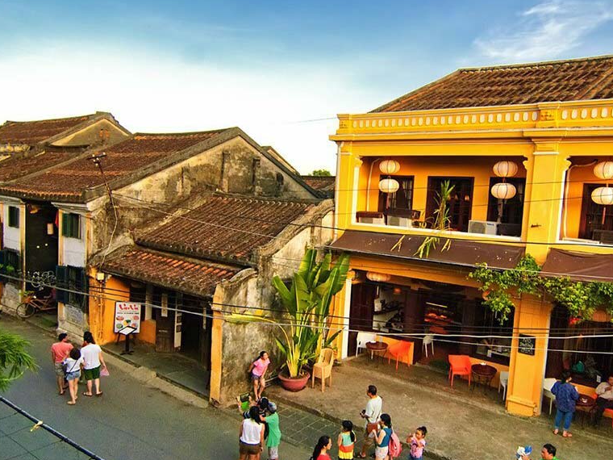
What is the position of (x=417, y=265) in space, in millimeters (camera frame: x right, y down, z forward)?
(2944, 929, 13113)

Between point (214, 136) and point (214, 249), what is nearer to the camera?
point (214, 249)

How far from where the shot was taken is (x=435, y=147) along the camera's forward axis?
13011 millimetres

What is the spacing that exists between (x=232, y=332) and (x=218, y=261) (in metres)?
2.11

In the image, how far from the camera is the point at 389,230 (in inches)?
545

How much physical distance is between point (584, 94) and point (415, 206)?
215 inches

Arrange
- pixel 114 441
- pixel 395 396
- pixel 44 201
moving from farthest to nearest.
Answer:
pixel 44 201
pixel 395 396
pixel 114 441

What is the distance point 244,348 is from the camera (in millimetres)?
12468

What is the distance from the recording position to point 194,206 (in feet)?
55.6

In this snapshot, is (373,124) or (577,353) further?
(373,124)

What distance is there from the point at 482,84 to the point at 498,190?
4504mm

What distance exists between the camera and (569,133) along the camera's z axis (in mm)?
10771

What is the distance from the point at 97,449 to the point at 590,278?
34.6 feet

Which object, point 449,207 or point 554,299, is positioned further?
point 449,207

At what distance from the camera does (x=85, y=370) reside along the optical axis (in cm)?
1236

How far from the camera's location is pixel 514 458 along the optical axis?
32.3 ft

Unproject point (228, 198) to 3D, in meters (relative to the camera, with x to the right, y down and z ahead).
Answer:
(-2.63, -1.05, 17.04)

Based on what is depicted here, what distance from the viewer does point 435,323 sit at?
1531 cm

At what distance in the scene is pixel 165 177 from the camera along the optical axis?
16539mm

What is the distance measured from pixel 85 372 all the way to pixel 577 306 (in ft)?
37.2

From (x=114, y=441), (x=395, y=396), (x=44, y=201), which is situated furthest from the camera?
(x=44, y=201)

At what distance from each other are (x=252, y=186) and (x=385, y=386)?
938 cm

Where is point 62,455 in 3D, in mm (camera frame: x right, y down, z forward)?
(-4749, 4395, 9947)
